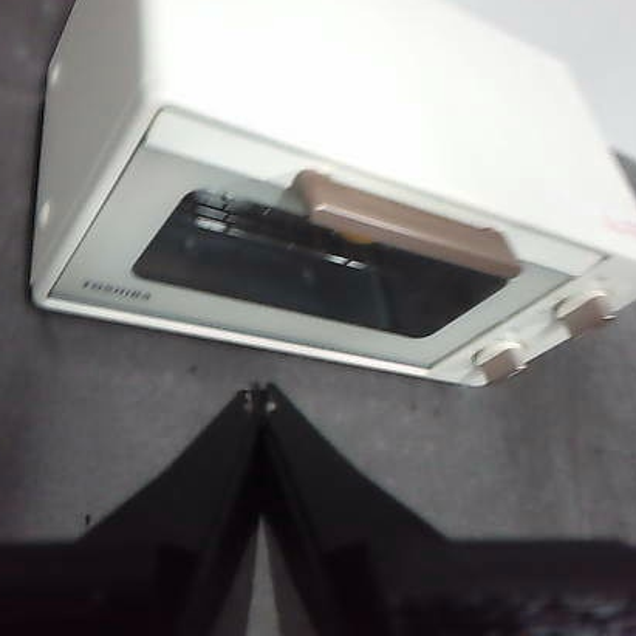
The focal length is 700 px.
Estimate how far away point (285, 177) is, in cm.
32.9
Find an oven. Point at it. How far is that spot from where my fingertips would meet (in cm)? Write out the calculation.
Where the fingertips would meet: pixel (264, 434), depth ≈ 12.3 cm
Oven: pixel (342, 189), depth ≈ 32.9 cm
Ahead = object depth - fingertip depth = 32.9 - 12.3 = 20.6 cm
Right of the fingertips ≈ 3.8 cm
Down from the fingertips ≈ -6.5 cm
Straight-line distance = sqrt(ahead^2 + right^2 + down^2) = sqrt(20.6^2 + 3.8^2 + (-6.5)^2) = 21.9 cm
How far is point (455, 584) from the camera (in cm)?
5.3
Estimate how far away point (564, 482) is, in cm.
60.0
